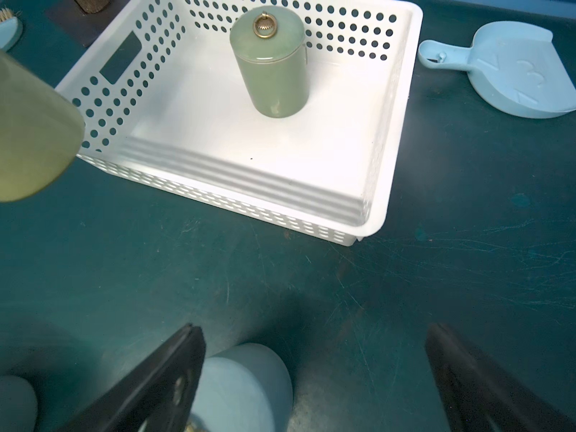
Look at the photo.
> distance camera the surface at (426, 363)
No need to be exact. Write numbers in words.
Twenty-two centimetres
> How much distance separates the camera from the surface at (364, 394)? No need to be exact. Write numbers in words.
Twenty-one centimetres
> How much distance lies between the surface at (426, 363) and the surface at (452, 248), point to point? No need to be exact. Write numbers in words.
Eleven centimetres
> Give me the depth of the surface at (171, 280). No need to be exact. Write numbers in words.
Twenty-seven centimetres
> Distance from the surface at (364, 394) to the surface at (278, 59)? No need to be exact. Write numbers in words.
Thirty-one centimetres
